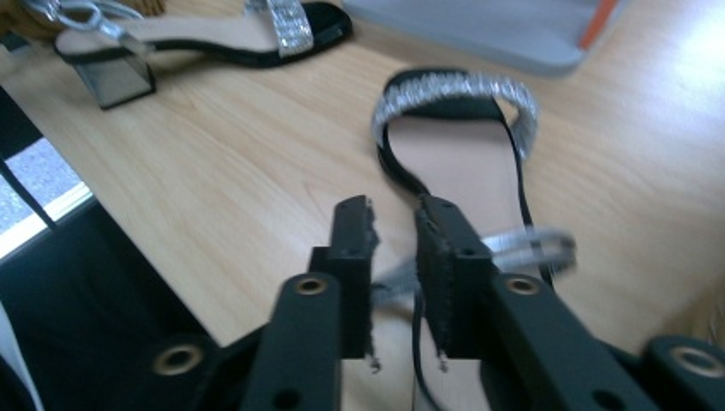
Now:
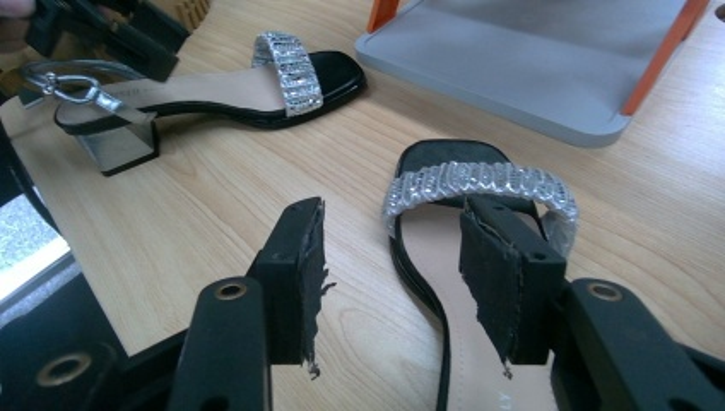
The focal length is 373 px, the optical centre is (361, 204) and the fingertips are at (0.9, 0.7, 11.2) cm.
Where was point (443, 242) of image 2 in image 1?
[427, 146]
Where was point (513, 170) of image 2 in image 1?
[485, 78]
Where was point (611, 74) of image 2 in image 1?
[569, 19]
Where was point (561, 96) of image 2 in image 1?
[527, 36]
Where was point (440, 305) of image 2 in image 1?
[424, 188]
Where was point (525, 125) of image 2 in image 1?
[496, 62]
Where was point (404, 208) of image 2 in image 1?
[391, 114]
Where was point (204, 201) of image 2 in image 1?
[204, 128]
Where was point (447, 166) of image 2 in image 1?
[427, 77]
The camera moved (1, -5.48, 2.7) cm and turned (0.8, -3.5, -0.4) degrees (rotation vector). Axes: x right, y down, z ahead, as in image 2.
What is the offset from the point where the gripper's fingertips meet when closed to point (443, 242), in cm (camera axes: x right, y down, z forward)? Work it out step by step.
Match in image 1: (427, 146)
Lens distortion: small
Without the rotation = (427, 146) rotated by (-0.8, 3.5, 0.4) degrees = (451, 151)
Shift in y = 151 - 242 = -91 px
Pixels from centre = 151 - 204 = -53 px
Depth = (focal length * move down - pixels from centre * move ahead) / shift = (373 * (-5.48) - (-53) * 2.7) / (-91) = (-2044.04 - (-143.1)) / (-91) = -1900.94 / (-91) = 20.9 cm
Right of the camera = (x - centre x) * depth / focal length = (443 - 361) * 20.9 / 373 = 4.6 cm
Down from the camera = (y - centre y) * depth / focal length = (242 - 204) * 20.9 / 373 = 2.1 cm
Offset = (right, down, depth) - fingertips = (4.6, 2.1, 20.9) - (0.9, 0.7, 11.2) = (3.7, 1.4, 9.7) cm
Is that point where the fingertips would close? no
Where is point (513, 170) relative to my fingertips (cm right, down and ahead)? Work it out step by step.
Match in image 1: (485, 78)
Lens distortion: small
Without the rotation = (485, 78) rotated by (-0.8, 3.5, 0.4) degrees = (511, 82)
Shift in y = 82 - 170 = -88 px
Pixels from centre = 82 - 204 = -122 px
Depth = (focal length * move down - pixels from centre * move ahead) / shift = (373 * (-5.48) - (-122) * 2.7) / (-88) = (-2044.04 - (-329.4)) / (-88) = -1714.64 / (-88) = 19.5 cm
Right of the camera = (x - centre x) * depth / focal length = (513 - 361) * 19.5 / 373 = 7.9 cm
Down from the camera = (y - centre y) * depth / focal length = (170 - 204) * 19.5 / 373 = -1.8 cm
Offset = (right, down, depth) - fingertips = (7.9, -1.8, 19.5) - (0.9, 0.7, 11.2) = (7.0, -2.5, 8.3) cm
Is that point where the fingertips would close? no
